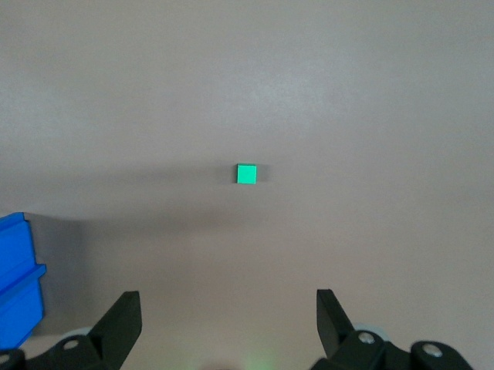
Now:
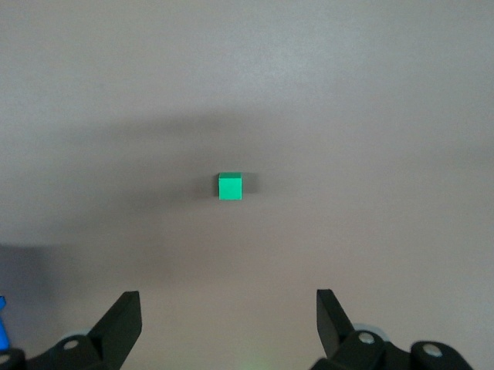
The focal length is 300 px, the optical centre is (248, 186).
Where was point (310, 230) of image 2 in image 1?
[311, 216]
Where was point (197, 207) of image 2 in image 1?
[218, 192]
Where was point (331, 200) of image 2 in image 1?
[329, 191]
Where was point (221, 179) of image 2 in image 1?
[239, 166]
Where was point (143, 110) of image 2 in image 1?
[181, 109]
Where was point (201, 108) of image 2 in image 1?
[227, 110]
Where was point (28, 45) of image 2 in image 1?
[99, 57]
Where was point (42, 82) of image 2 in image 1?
[105, 84]
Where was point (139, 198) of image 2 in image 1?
[170, 181]
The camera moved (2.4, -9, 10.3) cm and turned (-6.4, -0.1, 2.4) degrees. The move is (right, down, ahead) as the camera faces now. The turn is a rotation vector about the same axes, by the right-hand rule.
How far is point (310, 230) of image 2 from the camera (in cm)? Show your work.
Same point in image 1: (311, 216)
Lens distortion: small
With the camera's turn undone = (311, 216) rotated by (6.4, 0.1, -2.4) degrees = (312, 180)
Parallax in y = 180 − 230 = -50 px
Pixels from centre = 180 − 186 = -6 px
Depth = (focal length × move down − pixels from centre × move ahead) / parallax = (300 × (-9) − (-6) × 10.3) / (-50) = (-2700 − (-61.8)) / (-50) = -2638.2 / (-50) = 52.8 cm
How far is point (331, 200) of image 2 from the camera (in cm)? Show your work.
Same point in image 1: (329, 191)
Lens distortion: small
With the camera's turn undone = (329, 191) rotated by (6.4, 0.1, -2.4) degrees = (329, 154)
Parallax in y = 154 − 200 = -46 px
Pixels from centre = 154 − 186 = -32 px
Depth = (focal length × move down − pixels from centre × move ahead) / parallax = (300 × (-9) − (-32) × 10.3) / (-46) = (-2700 − (-329.6)) / (-46) = -2370.4 / (-46) = 51.5 cm
